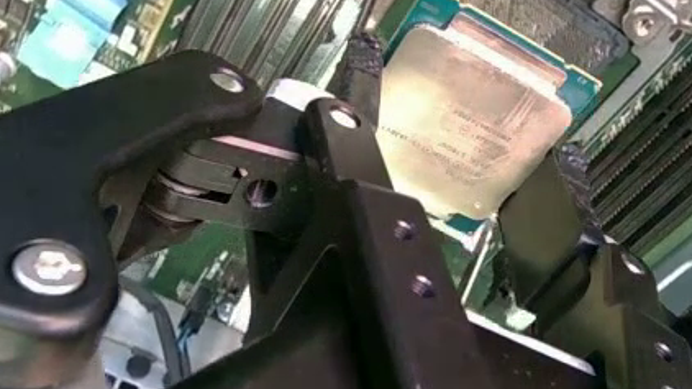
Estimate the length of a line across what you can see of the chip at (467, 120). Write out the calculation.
Real size ≈ 4.2 cm
Edges: (382, 68), (537, 164)
Size in the image = √((537 − 382)² + (164 − 68)²) = 182 px
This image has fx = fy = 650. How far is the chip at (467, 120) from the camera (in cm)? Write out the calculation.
Distance = focal length × real size / size in the image = 650 × 4.2 / 182 = 15.0 cm
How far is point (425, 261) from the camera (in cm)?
8.2
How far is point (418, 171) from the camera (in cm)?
15.1
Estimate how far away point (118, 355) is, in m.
0.281
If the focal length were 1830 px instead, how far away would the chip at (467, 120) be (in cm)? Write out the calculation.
Distance = focal length × real size / size in the image = 1830 × 4.2 / 182 = 42.2 cm
